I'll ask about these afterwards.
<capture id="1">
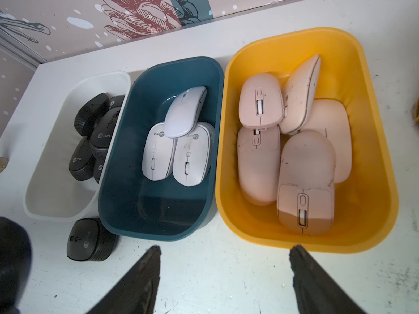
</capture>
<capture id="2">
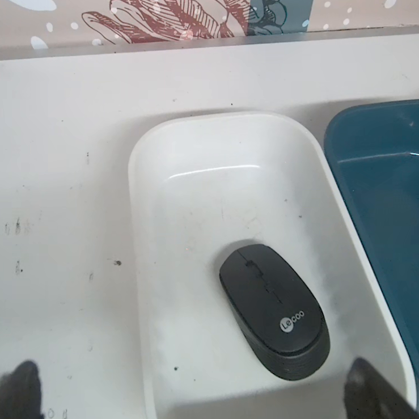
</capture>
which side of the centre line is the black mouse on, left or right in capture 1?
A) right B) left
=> B)
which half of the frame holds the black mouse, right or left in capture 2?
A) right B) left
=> A)
